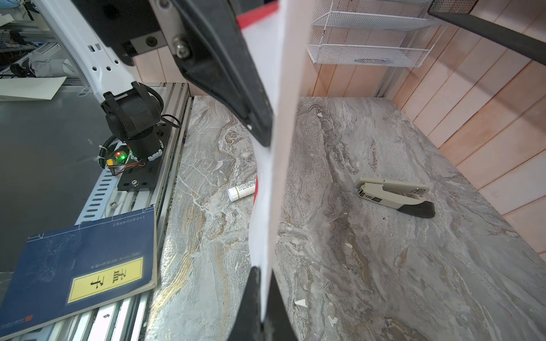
If the stapler near <397, 194> tows the white glue stick near <237, 192> behind it, which way is the pair heading in the image, left or right?
Right

If the white glue stick near <237, 192> should be pushed away from the stapler near <397, 194>, do the fingers go on its left or right side in the camera image?
Right

